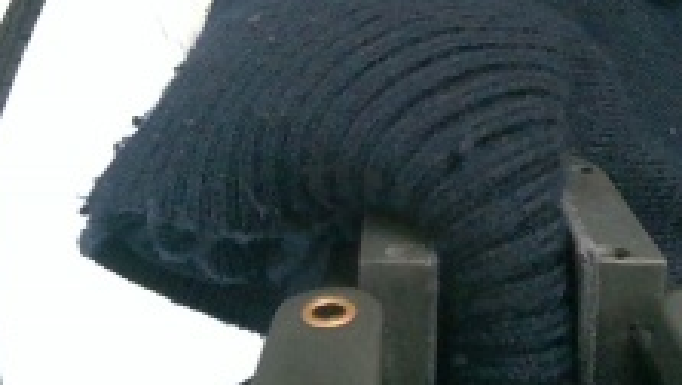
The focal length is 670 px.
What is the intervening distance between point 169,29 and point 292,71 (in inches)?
12.89

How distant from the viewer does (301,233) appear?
9.8cm

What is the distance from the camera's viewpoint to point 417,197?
0.279 feet

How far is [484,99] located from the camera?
8.7cm

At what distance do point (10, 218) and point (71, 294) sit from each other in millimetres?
53

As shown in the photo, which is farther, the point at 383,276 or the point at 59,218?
the point at 59,218

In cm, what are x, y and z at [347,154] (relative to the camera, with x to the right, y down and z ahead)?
(0.1, -0.5, 8.8)

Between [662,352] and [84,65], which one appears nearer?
[662,352]

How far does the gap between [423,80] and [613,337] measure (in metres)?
0.040

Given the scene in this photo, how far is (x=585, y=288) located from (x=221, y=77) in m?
0.058

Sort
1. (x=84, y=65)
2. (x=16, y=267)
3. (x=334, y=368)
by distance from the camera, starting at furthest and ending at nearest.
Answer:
(x=84, y=65)
(x=16, y=267)
(x=334, y=368)

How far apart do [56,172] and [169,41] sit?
0.106m

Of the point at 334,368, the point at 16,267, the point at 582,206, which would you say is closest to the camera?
the point at 334,368

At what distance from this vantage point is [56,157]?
33.1 cm

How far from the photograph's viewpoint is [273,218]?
0.097m

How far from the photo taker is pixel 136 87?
1.198ft

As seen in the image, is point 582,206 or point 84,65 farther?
point 84,65

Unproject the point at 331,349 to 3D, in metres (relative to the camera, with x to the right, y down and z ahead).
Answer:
(-0.001, 0.015, 0.067)

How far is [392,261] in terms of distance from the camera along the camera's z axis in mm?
78

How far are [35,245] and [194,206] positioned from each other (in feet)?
0.753

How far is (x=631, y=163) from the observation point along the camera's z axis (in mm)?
112

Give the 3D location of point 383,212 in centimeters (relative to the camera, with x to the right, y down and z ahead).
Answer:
(0.6, 0.3, 8.9)

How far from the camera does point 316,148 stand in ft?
0.296
